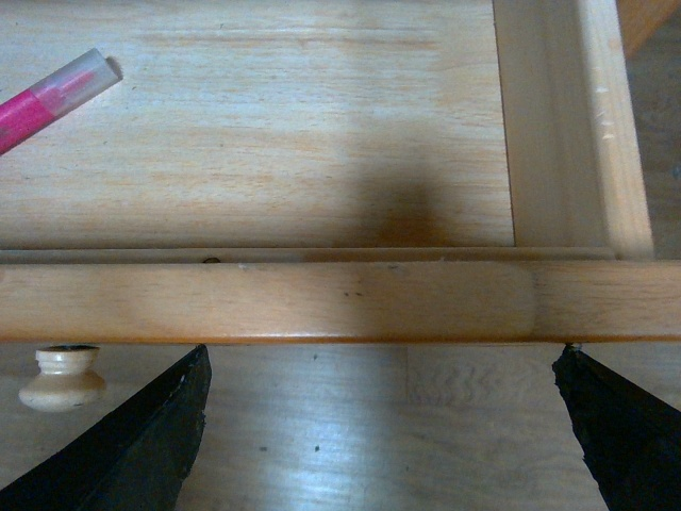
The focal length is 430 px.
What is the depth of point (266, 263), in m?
0.09
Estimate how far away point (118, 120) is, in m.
0.20
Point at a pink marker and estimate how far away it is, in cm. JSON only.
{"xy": [48, 96], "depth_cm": 20.2}
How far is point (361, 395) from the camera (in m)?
0.45
